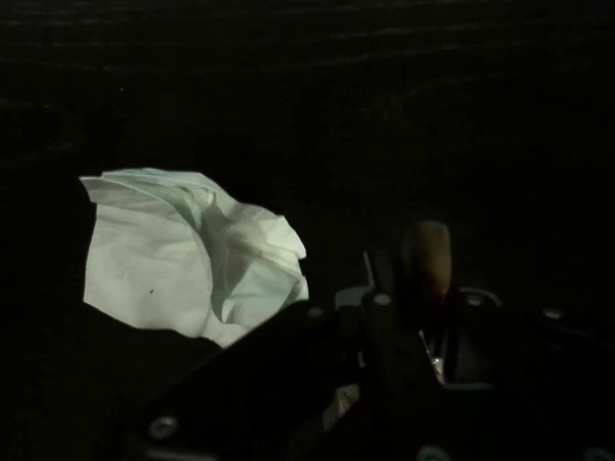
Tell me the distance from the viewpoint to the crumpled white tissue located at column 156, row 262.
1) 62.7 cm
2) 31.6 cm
2) 31.6 cm
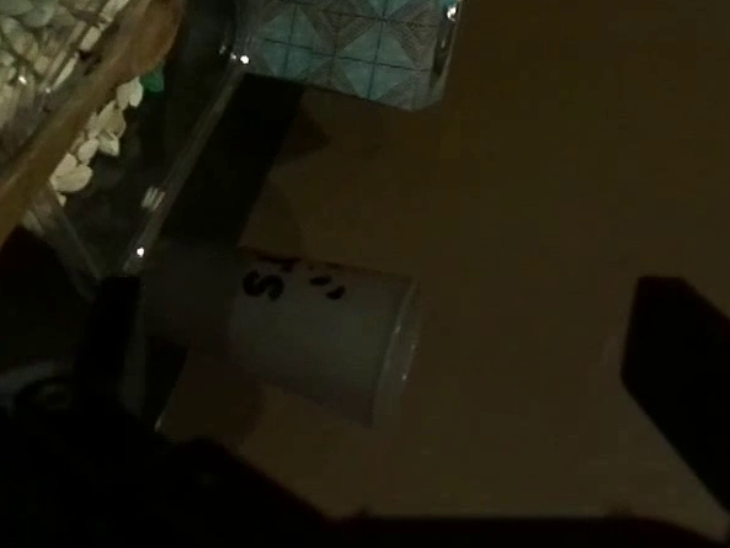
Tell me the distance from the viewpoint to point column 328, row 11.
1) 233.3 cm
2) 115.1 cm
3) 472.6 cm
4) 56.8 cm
4) 56.8 cm
